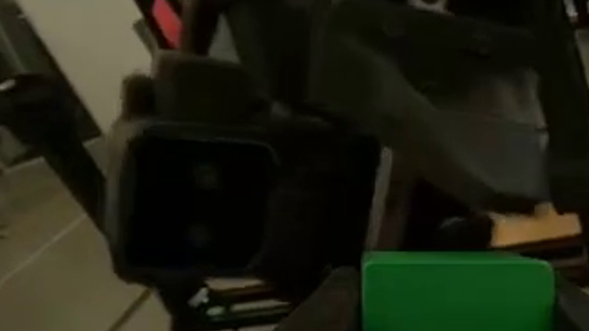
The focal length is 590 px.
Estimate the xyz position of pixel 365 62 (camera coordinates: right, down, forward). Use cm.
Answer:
(1.7, -2.5, 14.0)

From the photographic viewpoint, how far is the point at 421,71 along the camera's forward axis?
14.5cm

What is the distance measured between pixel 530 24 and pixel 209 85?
0.311 feet

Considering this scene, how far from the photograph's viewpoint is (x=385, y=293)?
8.5 cm

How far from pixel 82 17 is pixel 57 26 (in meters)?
0.226

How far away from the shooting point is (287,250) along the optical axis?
17.9cm

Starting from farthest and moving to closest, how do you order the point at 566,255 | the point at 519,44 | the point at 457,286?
1. the point at 566,255
2. the point at 519,44
3. the point at 457,286

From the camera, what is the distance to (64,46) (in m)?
4.917

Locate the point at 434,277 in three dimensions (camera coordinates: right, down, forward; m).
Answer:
(0.021, 0.017, 0.084)

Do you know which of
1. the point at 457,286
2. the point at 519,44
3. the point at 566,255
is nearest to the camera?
the point at 457,286

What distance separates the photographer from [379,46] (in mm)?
144

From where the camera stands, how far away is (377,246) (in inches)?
6.78

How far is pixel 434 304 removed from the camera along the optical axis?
8.4 cm

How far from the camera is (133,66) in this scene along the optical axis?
4.842 m

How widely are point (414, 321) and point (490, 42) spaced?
0.294ft

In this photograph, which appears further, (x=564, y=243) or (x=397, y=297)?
(x=564, y=243)

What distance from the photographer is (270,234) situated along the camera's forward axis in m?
0.179

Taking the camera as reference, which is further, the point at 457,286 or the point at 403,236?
the point at 403,236

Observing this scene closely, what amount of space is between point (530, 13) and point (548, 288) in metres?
0.093

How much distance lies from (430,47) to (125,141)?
87 mm

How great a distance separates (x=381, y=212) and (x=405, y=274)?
86 millimetres

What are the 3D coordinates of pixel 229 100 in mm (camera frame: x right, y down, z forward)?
(-19, -20, 186)
